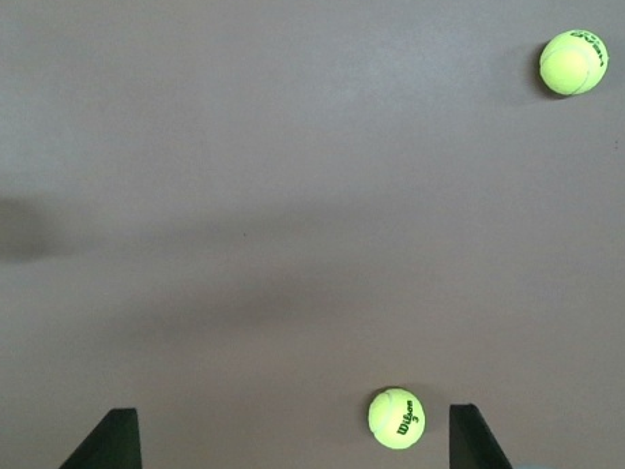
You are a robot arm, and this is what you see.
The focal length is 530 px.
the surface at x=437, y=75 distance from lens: 0.588 m.
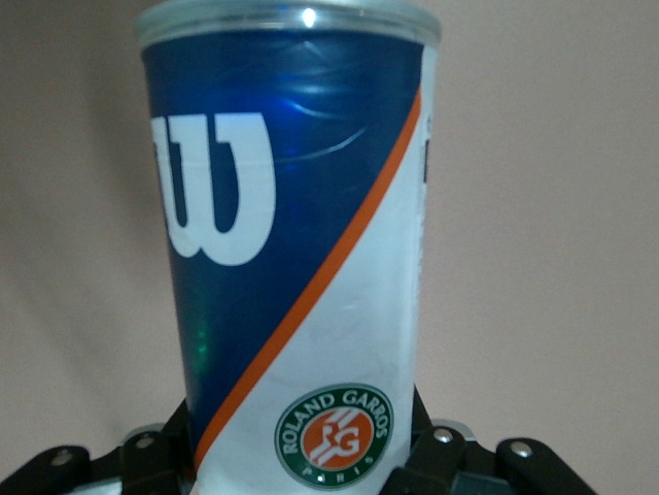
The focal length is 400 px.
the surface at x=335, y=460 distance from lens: 0.094 m.
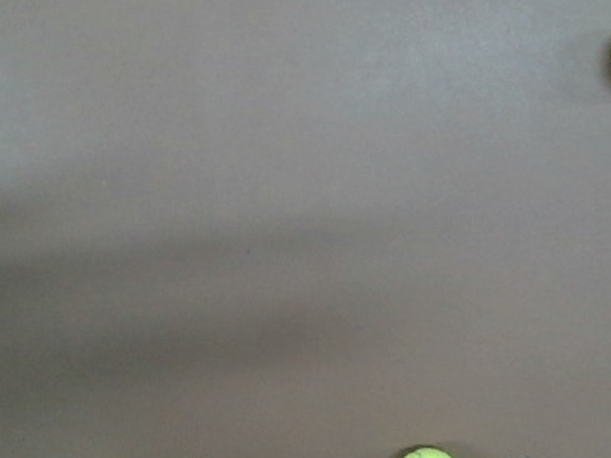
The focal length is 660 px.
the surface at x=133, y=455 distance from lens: 0.693 m.
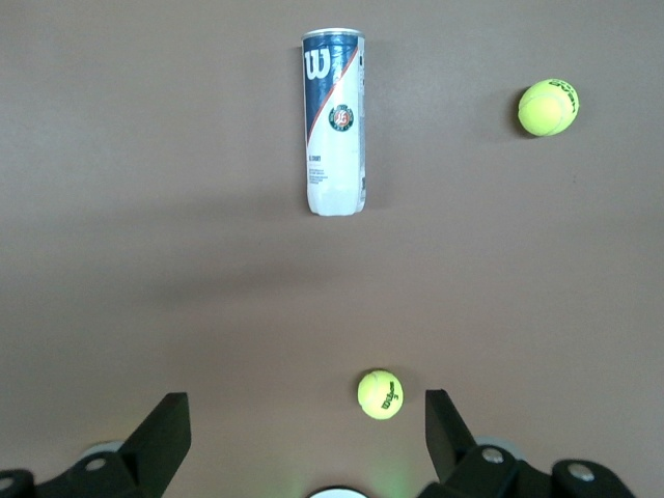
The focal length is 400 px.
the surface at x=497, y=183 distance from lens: 0.550 m.
